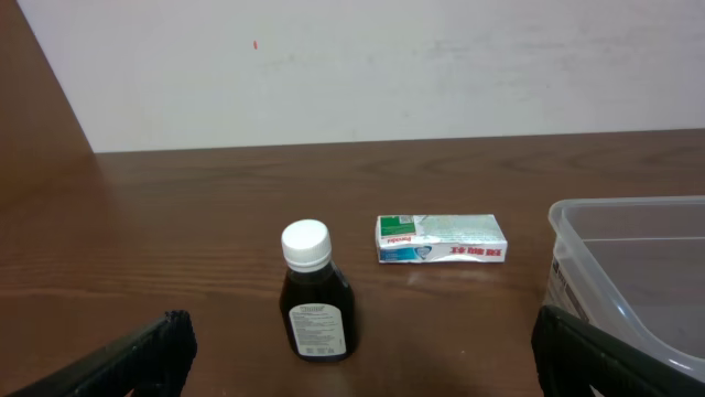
What's the 3D distance pixel (241, 94) to pixel (264, 18) (centimeters)?
=> ~12.4 cm
Quick one: pixel (42, 365) or pixel (137, 35), which is farther out from the camera?
=> pixel (137, 35)
Q: distance between pixel (42, 365) and pixel (177, 321) (centimeters)?
=> ~30.3 cm
Estimate how far from the lens pixel (55, 163) is. Answer in centimeters.
=> ~59.1 cm
How far does the camera sit from pixel (241, 94) (centimeters)?
=> ~57.7 cm
